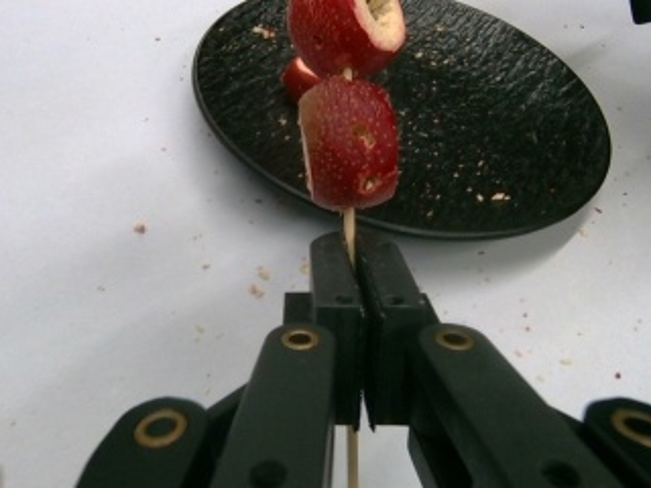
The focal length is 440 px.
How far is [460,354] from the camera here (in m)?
0.07

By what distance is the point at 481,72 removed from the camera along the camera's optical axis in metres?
0.26

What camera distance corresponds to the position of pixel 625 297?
0.19m

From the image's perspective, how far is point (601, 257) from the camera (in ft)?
0.66

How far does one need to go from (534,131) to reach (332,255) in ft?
0.61

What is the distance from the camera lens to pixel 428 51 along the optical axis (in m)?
0.27

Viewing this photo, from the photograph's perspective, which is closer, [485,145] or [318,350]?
[318,350]

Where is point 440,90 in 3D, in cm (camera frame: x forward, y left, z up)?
(24.8, -6.4, 8.6)

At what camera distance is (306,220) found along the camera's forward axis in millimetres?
188

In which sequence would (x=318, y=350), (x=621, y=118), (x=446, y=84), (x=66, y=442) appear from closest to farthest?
(x=318, y=350), (x=66, y=442), (x=446, y=84), (x=621, y=118)

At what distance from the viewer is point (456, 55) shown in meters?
0.27

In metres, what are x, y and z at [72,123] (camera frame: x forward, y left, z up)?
(0.201, 0.120, 0.057)

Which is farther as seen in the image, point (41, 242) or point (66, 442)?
point (41, 242)

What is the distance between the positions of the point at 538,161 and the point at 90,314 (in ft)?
0.67

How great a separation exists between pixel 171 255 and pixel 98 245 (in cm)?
2.8

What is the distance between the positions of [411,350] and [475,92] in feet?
0.71

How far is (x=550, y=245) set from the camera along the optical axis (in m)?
0.20
